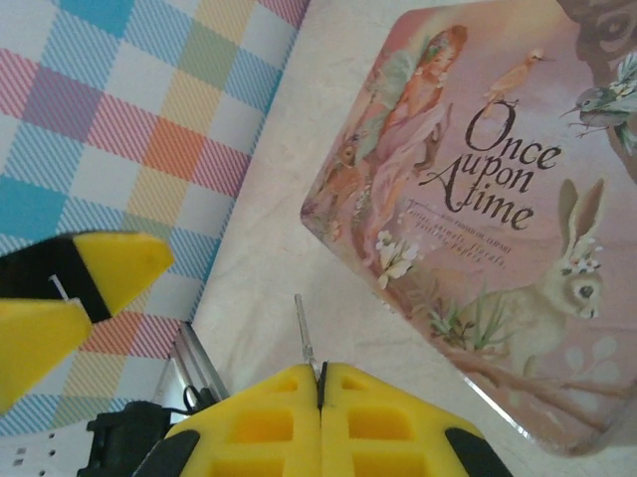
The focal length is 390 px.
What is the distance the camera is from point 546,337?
14.9cm

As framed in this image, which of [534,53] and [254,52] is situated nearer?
[534,53]

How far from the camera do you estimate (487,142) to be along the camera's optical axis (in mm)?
199

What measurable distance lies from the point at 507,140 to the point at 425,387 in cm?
18.3

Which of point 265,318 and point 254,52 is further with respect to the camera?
point 254,52

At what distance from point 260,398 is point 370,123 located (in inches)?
9.51

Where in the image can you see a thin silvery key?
[304, 329]

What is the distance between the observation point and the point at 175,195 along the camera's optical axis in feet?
2.327

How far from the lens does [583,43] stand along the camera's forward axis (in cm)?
17.0

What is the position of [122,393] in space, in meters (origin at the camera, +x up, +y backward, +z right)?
(-0.294, -0.743, -0.366)

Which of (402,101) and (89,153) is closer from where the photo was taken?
(402,101)

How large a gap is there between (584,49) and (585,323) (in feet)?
0.392

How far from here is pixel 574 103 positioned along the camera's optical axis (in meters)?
0.166

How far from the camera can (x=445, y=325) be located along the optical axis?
0.187 m

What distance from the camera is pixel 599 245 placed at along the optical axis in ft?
0.470

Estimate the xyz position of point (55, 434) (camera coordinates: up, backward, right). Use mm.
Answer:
(-204, -404, -270)

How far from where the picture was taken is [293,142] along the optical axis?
58.0cm

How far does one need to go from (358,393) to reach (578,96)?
0.543ft
